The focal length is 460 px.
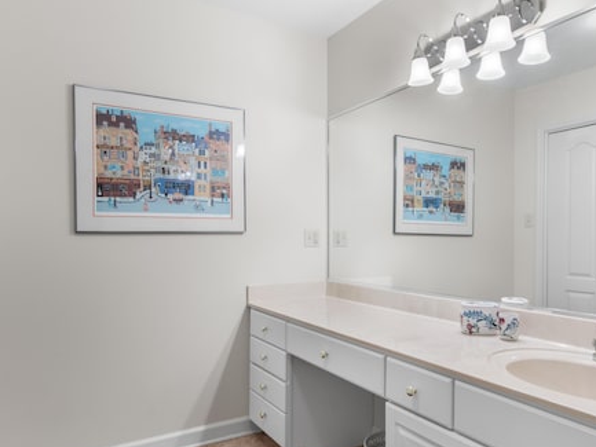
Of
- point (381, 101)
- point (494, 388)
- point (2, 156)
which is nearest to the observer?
point (494, 388)

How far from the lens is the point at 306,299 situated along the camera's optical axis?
9.00ft

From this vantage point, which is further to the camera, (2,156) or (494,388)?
(2,156)

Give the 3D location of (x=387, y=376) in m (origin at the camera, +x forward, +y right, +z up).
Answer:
(1.51, 0.30, -0.52)

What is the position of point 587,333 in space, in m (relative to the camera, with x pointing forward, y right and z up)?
(1.47, 0.97, -0.37)

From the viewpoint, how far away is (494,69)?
1832mm

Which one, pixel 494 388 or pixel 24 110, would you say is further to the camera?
pixel 24 110

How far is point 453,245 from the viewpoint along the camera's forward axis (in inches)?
81.5

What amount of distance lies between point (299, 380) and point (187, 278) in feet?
2.61

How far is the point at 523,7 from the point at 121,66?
1.80m

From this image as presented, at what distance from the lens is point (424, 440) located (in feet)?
4.38

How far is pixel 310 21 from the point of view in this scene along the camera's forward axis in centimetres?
272

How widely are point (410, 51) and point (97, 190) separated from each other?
1648 mm

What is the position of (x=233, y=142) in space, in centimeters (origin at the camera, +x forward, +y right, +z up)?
(258, -35, 44)

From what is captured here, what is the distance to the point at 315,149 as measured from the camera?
286 cm

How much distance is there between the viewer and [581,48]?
155cm

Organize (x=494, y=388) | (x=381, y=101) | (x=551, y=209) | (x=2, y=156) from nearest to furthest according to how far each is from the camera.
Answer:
(x=494, y=388) < (x=551, y=209) < (x=2, y=156) < (x=381, y=101)

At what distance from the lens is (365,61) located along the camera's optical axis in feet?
8.54

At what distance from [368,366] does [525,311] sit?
64 centimetres

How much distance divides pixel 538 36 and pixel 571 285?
0.91 meters

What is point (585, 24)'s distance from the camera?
1.53 meters

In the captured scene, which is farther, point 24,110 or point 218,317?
point 218,317

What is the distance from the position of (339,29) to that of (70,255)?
1933 millimetres
